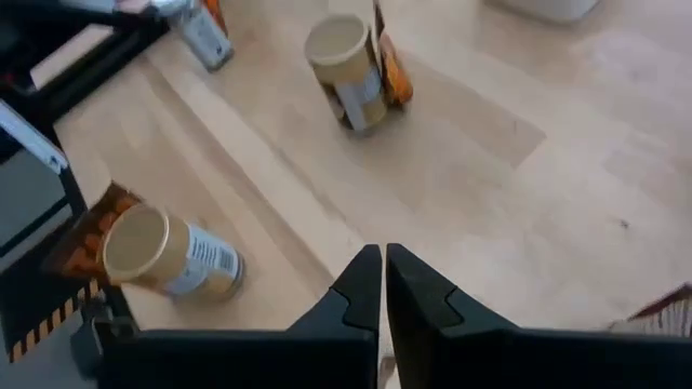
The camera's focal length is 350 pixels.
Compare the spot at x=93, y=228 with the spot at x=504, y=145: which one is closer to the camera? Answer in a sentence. Comparing how far the spot at x=93, y=228 and the spot at x=504, y=145 are from the camera, the nearer is the spot at x=93, y=228.
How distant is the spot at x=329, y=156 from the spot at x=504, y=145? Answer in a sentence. The real-world distance between the spot at x=504, y=145 and the spot at x=329, y=156 is approximately 176 millimeters.
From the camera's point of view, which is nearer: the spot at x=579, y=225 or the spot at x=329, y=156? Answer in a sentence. In the depth comparison of the spot at x=579, y=225 and the spot at x=329, y=156, the closer one is the spot at x=579, y=225.
